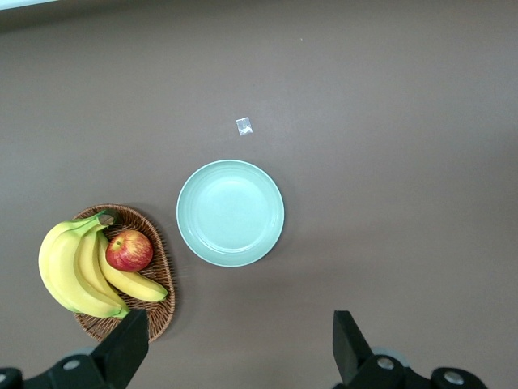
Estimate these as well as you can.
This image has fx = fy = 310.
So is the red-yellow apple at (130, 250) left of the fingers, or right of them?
left
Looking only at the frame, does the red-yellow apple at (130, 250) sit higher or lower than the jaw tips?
higher
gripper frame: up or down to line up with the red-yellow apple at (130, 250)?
down
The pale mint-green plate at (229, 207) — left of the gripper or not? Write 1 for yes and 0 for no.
1
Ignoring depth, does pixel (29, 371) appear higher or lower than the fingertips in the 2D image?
lower
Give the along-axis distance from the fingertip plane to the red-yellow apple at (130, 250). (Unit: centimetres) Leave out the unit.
37.8
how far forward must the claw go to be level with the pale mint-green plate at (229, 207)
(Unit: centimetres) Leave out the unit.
43.1
